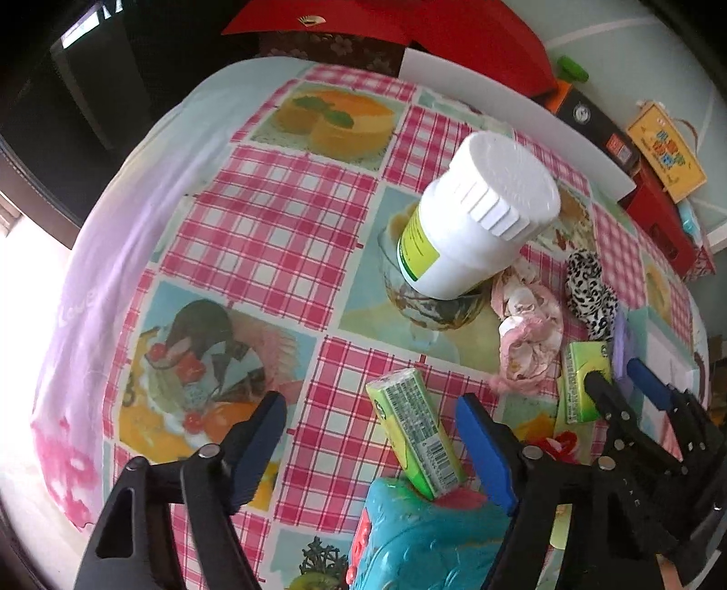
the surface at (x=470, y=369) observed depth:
16.9 cm.
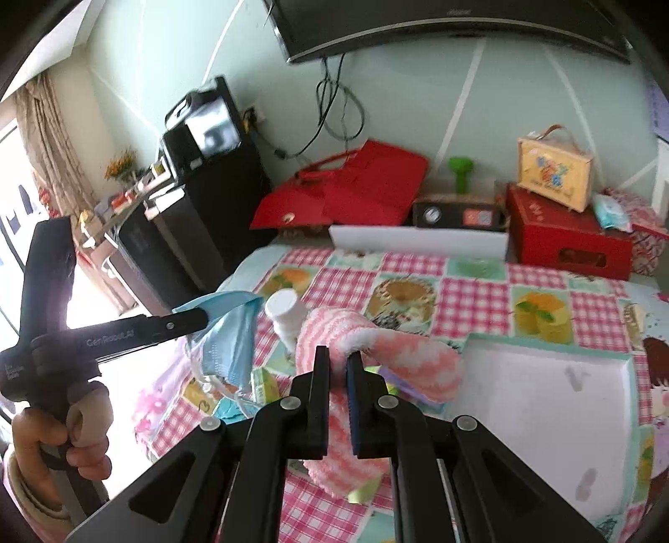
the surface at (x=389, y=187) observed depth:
52.3 cm.
